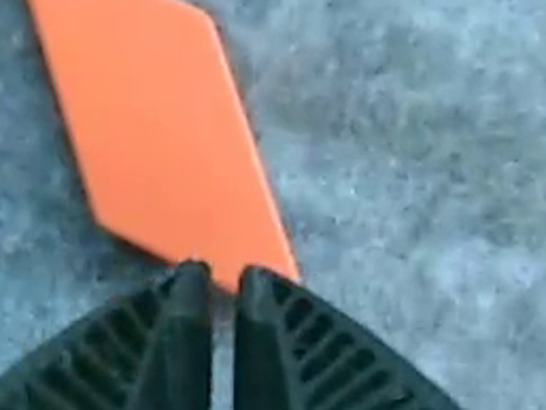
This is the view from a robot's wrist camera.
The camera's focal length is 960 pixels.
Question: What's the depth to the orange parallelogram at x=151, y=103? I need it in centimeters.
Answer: Maybe 13.7 centimeters.

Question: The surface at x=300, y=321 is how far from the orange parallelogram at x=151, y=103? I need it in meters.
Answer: About 0.041 meters apart.

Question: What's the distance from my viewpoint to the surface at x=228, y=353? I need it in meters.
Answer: That's 0.144 meters.

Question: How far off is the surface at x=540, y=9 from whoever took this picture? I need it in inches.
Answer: The depth is 6.1 inches.

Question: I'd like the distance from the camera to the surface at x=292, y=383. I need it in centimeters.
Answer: Its depth is about 10.3 centimeters.

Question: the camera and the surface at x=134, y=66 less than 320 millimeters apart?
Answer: yes

